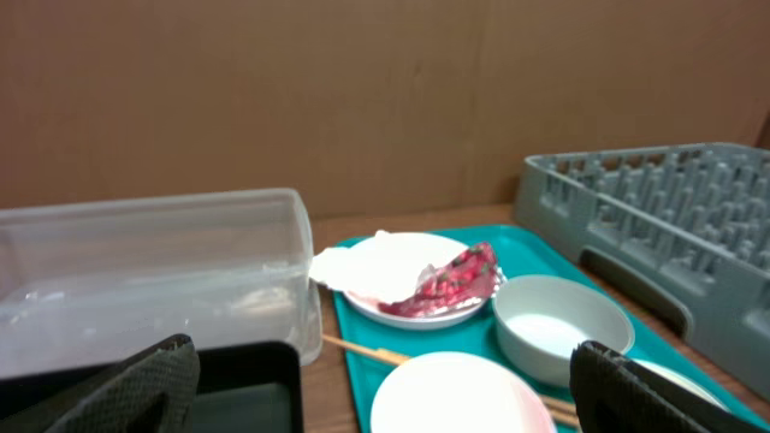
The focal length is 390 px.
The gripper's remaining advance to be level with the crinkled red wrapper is 27.0 centimeters.
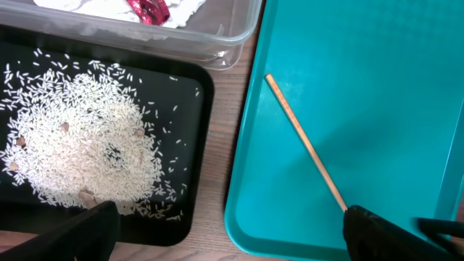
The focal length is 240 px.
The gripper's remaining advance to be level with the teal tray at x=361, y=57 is 23.0 centimeters.
